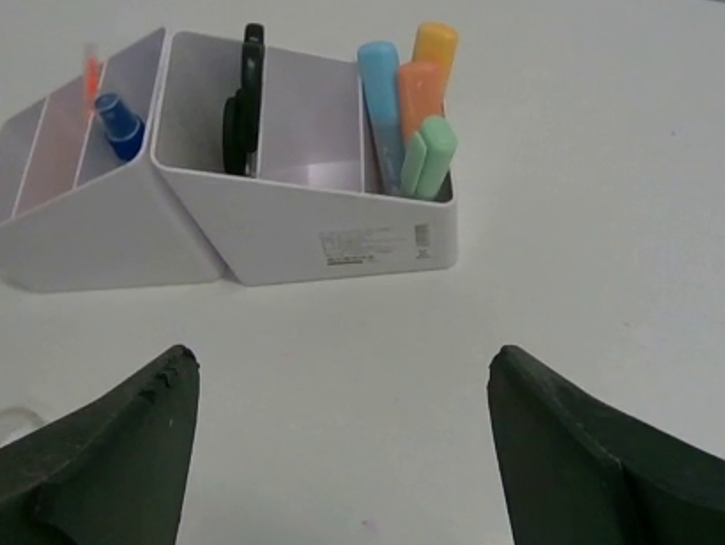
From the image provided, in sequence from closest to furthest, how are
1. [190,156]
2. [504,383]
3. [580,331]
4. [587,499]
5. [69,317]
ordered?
[587,499] < [504,383] < [190,156] < [580,331] < [69,317]

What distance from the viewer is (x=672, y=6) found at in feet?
1.660

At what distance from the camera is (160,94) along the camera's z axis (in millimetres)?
350

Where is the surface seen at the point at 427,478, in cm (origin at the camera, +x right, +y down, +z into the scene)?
(3.5, 11.0, 37.6)

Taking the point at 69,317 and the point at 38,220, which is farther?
the point at 69,317

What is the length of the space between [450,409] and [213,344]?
15.0cm

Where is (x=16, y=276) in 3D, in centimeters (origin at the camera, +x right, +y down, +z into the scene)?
(-22.2, 0.3, 44.2)

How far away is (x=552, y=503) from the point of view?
0.104 metres

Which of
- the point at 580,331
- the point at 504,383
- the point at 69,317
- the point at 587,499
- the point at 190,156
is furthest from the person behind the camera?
the point at 69,317

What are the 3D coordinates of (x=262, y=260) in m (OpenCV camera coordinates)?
(-0.060, -0.007, 0.416)

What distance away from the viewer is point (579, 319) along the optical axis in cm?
40.6

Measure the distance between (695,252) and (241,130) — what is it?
0.901ft

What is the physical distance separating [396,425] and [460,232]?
0.426 feet

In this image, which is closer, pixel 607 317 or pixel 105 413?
pixel 105 413

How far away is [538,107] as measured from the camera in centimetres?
48.1

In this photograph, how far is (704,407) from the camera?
373 mm

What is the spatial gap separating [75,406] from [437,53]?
0.300m

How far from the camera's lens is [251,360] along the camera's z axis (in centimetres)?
42.3

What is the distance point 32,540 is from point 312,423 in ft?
1.094

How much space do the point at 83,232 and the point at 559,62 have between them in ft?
1.122

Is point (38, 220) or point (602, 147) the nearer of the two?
point (38, 220)

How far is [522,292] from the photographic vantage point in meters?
0.418

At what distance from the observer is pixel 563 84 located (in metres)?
0.487
